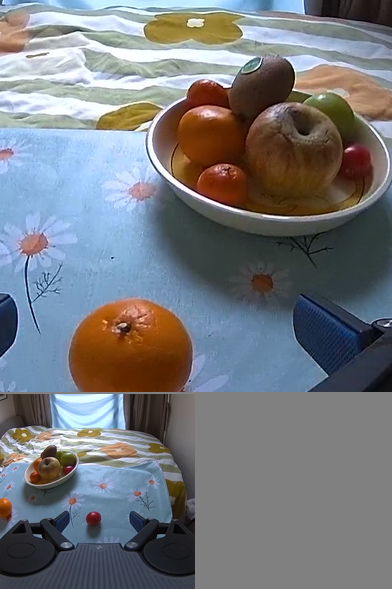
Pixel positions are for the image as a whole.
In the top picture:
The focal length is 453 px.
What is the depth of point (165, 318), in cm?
20.8
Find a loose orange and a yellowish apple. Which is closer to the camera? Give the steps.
Loose orange: at (130, 353), depth ≈ 19.2 cm
Yellowish apple: at (292, 152), depth ≈ 29.0 cm
Depths: 19.2 < 29.0
Closer: loose orange
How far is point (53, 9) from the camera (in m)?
1.229
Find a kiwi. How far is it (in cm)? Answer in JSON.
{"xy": [262, 85], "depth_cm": 32.9}
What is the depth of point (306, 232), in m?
0.290
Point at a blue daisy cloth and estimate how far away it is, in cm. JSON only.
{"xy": [100, 249], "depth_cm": 30.8}
